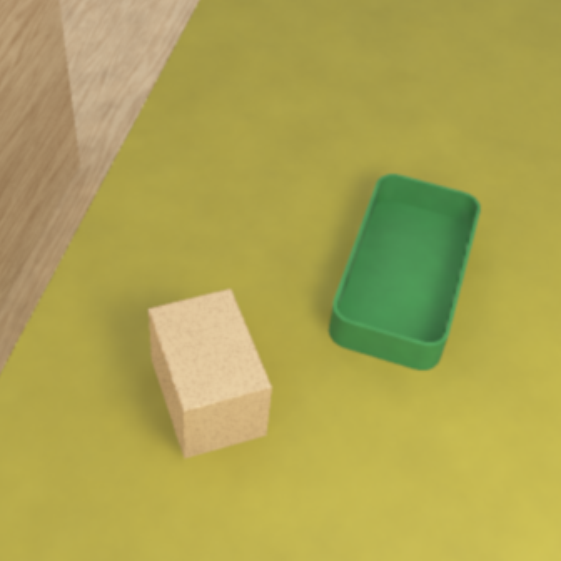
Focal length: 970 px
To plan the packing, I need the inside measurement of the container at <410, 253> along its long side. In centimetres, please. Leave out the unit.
18
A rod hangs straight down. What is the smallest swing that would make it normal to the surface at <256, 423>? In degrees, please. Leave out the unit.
90
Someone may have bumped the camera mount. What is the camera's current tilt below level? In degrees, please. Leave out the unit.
51
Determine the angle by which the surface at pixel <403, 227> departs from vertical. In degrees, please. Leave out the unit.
90
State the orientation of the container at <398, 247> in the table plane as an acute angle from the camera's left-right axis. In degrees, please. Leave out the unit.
72
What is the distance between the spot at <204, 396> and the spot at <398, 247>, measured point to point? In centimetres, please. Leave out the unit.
28
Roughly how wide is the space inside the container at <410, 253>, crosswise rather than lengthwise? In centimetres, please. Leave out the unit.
9
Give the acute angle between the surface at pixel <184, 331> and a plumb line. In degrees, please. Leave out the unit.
90
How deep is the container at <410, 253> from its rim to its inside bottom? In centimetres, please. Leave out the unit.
3
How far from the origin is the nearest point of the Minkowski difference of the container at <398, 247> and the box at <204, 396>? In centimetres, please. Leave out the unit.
9
